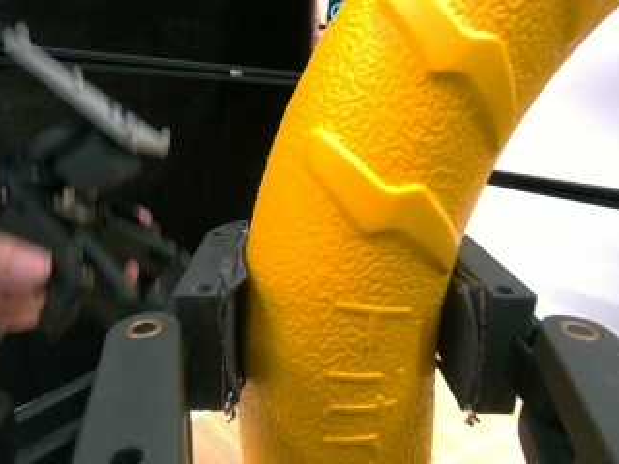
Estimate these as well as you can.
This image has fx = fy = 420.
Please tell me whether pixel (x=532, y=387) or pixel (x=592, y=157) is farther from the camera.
pixel (x=592, y=157)
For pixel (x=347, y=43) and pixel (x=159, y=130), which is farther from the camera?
pixel (x=159, y=130)
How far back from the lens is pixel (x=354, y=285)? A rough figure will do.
about 0.07 m
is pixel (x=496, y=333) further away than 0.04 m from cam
yes
